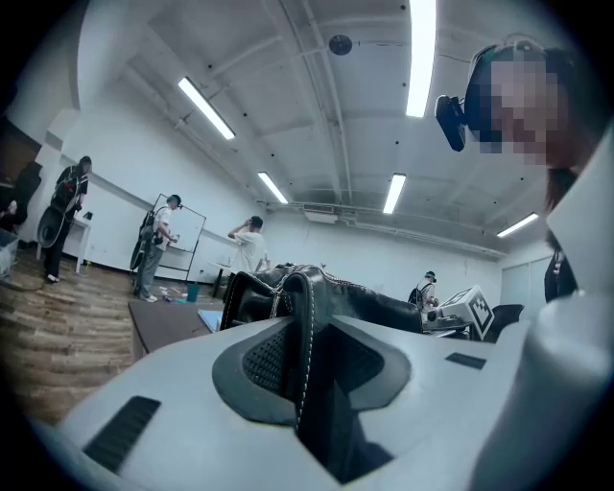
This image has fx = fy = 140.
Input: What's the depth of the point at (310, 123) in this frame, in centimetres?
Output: Around 218.9cm.
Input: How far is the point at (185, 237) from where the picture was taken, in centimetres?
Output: Roughly 276.4cm from the viewpoint.
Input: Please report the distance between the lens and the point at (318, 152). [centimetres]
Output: About 287.1cm from the camera.
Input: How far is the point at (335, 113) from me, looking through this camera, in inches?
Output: About 75.6in.
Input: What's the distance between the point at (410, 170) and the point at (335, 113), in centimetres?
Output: Around 203.0cm, point to point.
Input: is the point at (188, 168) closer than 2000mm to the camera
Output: No
